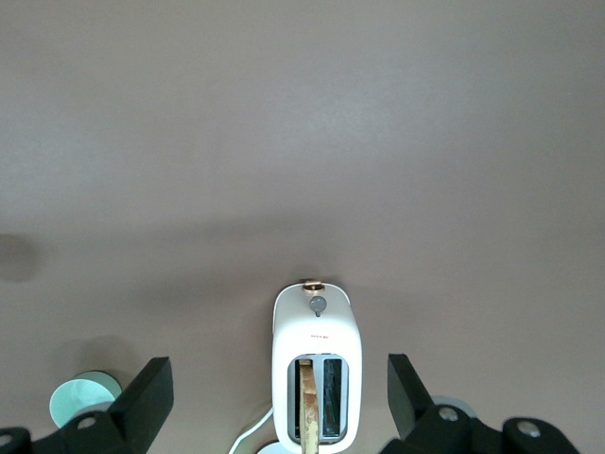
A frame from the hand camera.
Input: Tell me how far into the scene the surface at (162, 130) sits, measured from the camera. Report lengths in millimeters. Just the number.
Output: 608
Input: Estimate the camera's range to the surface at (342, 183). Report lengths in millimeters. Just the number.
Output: 630
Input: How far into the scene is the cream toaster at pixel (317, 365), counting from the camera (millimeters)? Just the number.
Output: 517
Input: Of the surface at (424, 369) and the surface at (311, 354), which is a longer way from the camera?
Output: surface at (424, 369)
